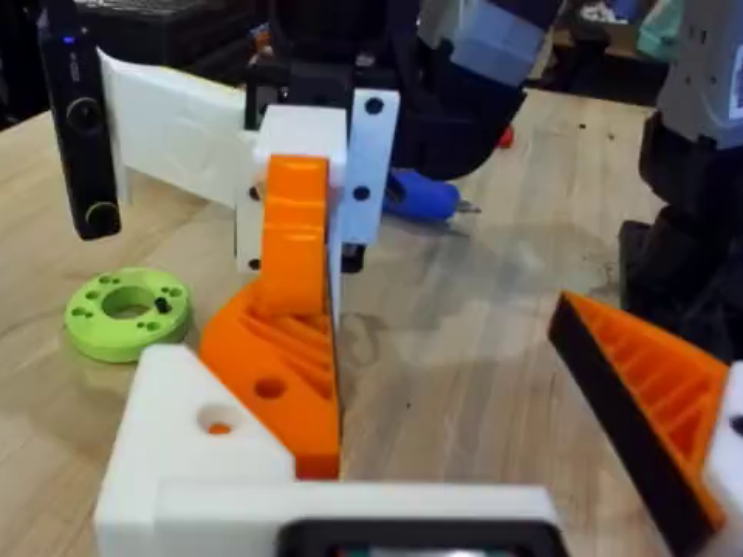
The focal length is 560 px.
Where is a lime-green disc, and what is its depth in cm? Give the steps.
Position in the image: (129, 307)
Edge pixels: (65, 314), (189, 314)
Size in pixels = 189 - 65 = 124 px
True size: about 8.7 cm
Depth = focal length * true size / size in pixels = 560 * 8.7 / 124 = 39.3 cm
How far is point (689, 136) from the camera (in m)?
0.37
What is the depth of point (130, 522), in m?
0.13
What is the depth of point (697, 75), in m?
0.36
